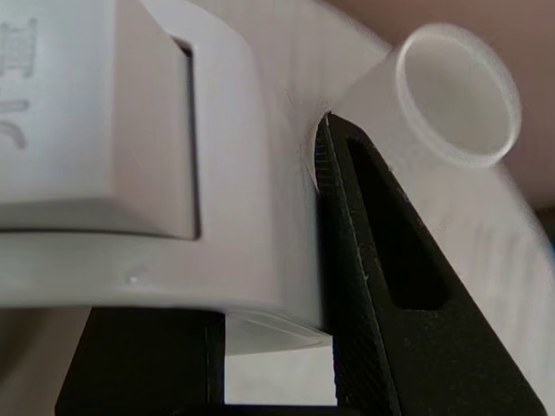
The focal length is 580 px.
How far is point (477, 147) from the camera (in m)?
0.298
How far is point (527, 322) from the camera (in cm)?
38.1
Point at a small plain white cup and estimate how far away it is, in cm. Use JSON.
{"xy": [436, 94], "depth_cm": 32.3}
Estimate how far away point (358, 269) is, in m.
0.083
